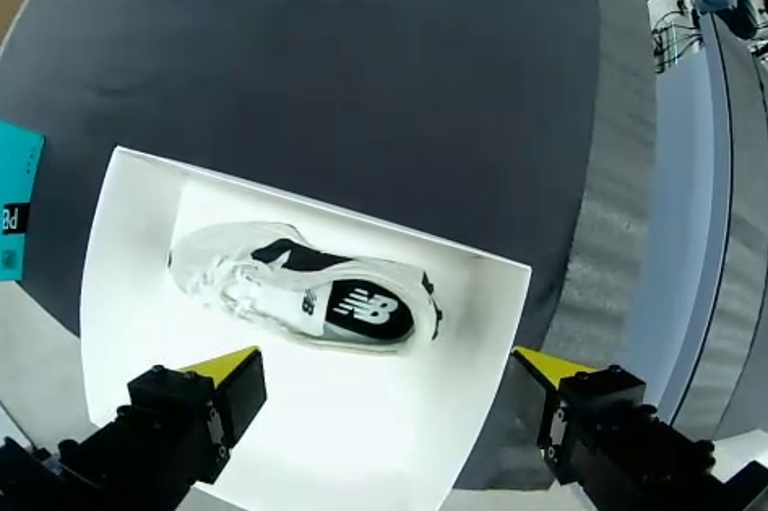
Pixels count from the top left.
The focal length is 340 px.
Question: Which half of the photo would a careless crop have to discard to lose the shoe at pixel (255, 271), left or right?
Answer: left

Question: Sharing only one half of the picture, right or left, which half would mostly leave out the shoe?
Answer: right

